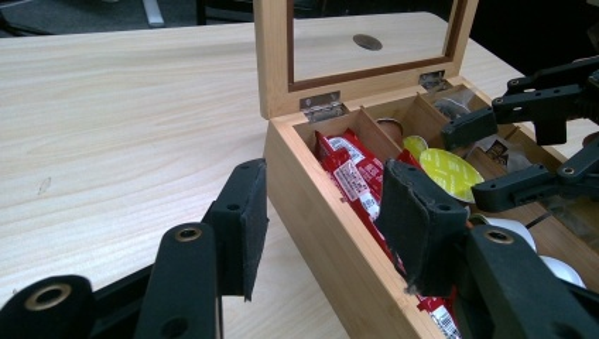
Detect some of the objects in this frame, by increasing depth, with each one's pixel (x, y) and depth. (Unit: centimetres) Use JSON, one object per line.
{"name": "red snack packet", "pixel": [440, 310], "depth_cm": 16.1}
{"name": "red snack packet", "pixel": [358, 174], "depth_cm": 19.6}
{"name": "red snack packet", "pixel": [406, 157], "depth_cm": 21.9}
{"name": "wooden box", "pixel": [329, 76], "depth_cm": 24.3}
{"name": "brown coffee capsule", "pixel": [392, 127], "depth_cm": 26.7}
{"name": "yellow coffee capsule", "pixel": [414, 144], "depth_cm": 26.7}

